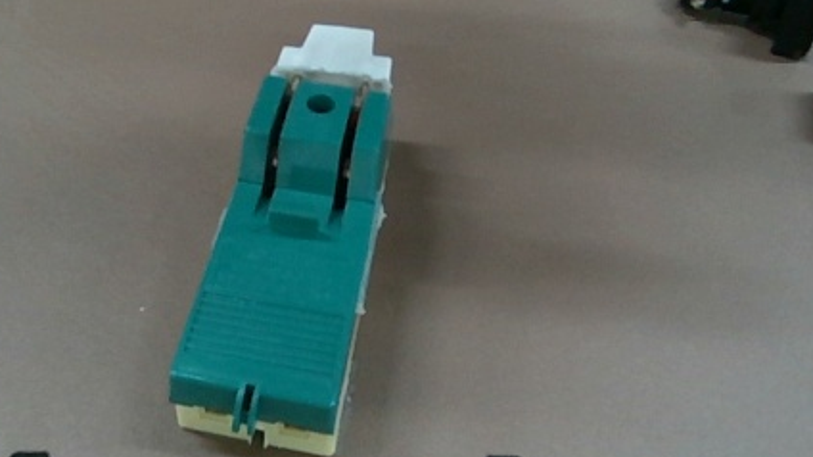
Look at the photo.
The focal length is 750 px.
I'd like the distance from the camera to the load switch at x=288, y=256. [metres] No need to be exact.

It's 0.21m away.

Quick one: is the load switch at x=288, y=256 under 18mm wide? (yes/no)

No

